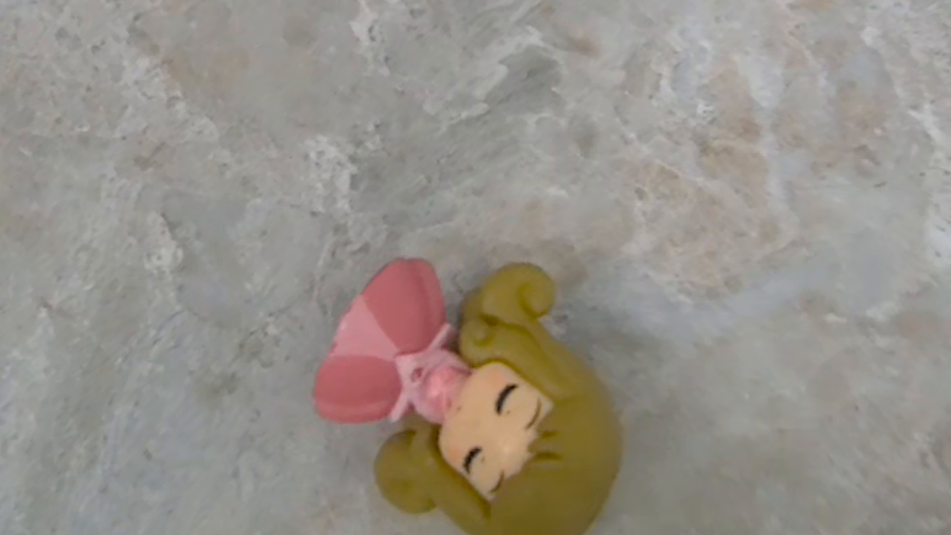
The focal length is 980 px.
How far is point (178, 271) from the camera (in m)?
0.220
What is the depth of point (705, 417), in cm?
19.9
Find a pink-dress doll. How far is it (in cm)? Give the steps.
Location: (472, 413)
Endpoints: (336, 331), (621, 453)
Span in the image = √((621 - 336)² + (453 - 331)²) = 310 px
Physical span ≈ 5.4 cm
Distance from the camera = focal length · physical span / span in the image = 980 · 5.4 / 310 = 17.1 cm
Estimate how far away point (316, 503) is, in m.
0.197
